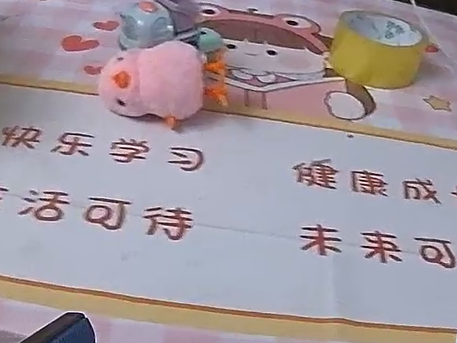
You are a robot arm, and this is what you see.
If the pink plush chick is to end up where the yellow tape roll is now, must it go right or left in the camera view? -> right
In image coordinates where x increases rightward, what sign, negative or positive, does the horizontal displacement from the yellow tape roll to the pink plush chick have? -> negative
